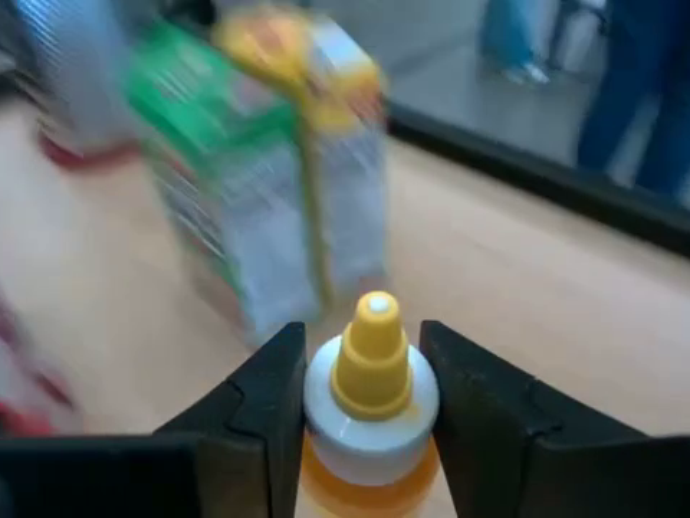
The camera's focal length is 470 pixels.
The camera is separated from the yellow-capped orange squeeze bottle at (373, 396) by 8.2cm.
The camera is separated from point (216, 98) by 16.4cm.
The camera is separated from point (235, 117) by 15.8cm.
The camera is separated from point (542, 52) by 254.3cm.
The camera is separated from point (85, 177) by 37.1cm.
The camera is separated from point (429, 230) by 30.1cm.
